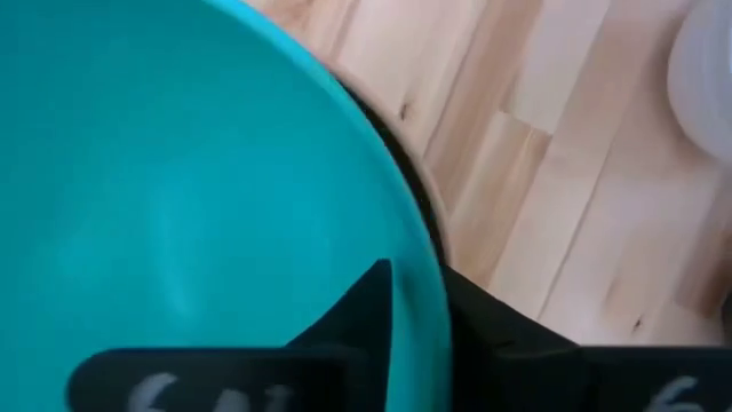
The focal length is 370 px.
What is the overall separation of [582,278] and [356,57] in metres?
0.221

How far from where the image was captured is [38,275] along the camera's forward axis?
134 mm

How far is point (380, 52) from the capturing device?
239mm

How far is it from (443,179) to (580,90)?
116mm

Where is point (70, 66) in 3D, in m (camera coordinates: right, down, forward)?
(-0.093, -0.044, 0.114)

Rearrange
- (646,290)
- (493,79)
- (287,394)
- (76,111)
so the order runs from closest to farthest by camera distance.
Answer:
(287,394) → (76,111) → (493,79) → (646,290)

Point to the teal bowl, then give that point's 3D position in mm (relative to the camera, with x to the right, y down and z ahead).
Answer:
[173, 172], at (-72, -14, 135)

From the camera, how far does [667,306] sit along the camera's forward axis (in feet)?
0.901

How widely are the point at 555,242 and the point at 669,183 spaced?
0.321 feet

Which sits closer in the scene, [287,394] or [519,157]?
[287,394]

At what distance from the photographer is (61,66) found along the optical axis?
11.3 cm

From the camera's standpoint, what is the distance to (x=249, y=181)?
0.426ft

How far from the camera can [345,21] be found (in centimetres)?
23.5

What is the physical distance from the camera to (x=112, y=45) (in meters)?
0.110

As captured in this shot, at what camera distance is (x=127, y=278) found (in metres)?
0.142

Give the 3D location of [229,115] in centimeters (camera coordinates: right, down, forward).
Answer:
(-4.6, -3.1, 12.1)

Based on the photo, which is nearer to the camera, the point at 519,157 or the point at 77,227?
the point at 77,227

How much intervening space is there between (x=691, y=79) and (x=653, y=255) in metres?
0.125
